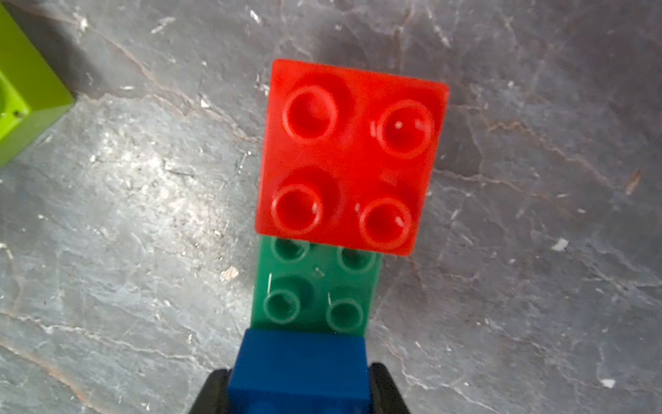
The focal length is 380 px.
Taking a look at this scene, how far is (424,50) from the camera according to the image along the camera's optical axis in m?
0.102

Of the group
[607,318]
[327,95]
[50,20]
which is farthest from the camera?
[607,318]

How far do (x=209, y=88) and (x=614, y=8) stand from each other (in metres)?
0.107

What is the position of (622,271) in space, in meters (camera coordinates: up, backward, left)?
(-0.018, -0.127, -0.088)

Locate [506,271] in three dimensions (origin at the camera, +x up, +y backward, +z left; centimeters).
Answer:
(-1.8, -12.5, -5.3)

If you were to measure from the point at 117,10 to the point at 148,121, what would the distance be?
2.8 centimetres

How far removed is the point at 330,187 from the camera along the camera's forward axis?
0.074 m

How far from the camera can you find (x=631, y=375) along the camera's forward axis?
140mm

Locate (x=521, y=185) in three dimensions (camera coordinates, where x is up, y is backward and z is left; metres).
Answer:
(0.006, -0.116, -0.054)

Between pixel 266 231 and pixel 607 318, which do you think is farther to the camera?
pixel 607 318

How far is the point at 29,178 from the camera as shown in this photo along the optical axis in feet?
0.349

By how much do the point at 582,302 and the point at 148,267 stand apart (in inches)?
5.41

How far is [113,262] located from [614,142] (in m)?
0.151

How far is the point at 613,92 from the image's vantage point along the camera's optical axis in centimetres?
10.9

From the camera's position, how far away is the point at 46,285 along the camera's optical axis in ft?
0.387

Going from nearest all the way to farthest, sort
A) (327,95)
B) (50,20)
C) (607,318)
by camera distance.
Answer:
(327,95) < (50,20) < (607,318)

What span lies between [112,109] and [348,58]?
0.068 metres

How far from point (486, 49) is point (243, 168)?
73 mm

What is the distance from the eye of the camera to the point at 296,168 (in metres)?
0.073

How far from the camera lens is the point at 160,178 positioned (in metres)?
0.109

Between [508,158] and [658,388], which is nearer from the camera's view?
[508,158]

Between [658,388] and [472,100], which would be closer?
[472,100]

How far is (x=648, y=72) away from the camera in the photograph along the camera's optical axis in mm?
108
